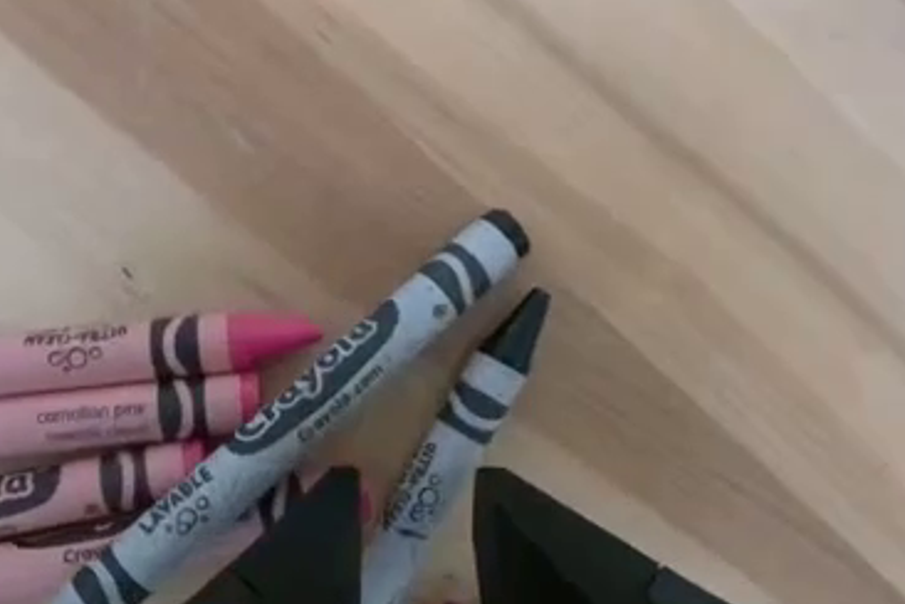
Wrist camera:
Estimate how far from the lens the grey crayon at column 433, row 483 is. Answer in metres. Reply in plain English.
The camera sees the grey crayon at column 433, row 483 at a depth of 0.113m.
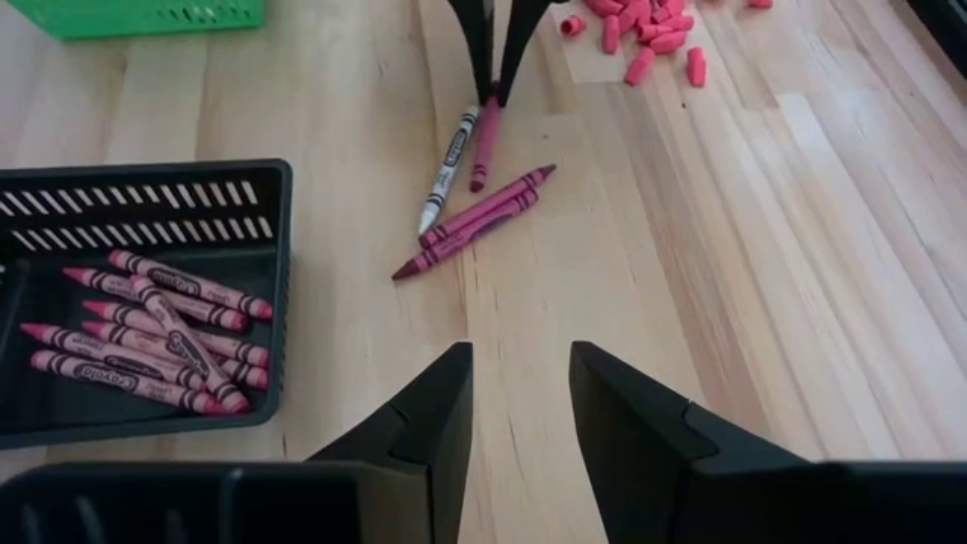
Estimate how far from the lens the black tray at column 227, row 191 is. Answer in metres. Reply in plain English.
The camera sees the black tray at column 227, row 191 at a depth of 0.218m.
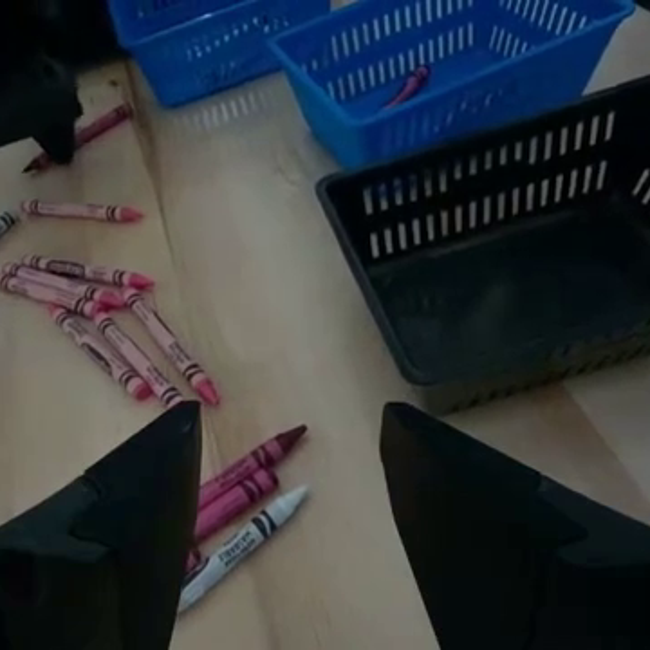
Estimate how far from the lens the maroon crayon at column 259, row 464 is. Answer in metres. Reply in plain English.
The camera sees the maroon crayon at column 259, row 464 at a depth of 0.230m.
